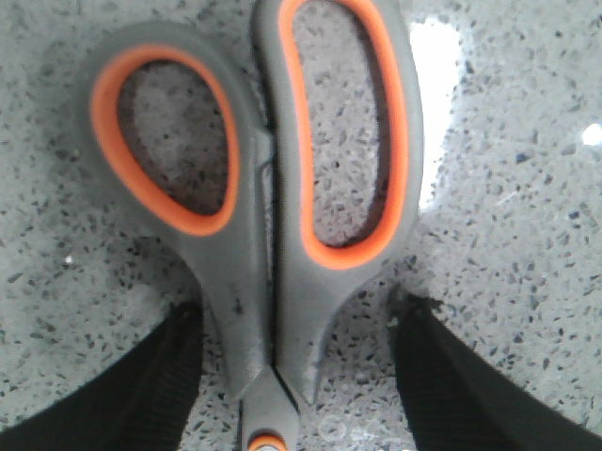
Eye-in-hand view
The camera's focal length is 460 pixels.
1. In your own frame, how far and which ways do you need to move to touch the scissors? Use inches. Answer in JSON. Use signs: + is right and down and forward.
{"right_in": -0.3, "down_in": -0.1, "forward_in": 0.0}
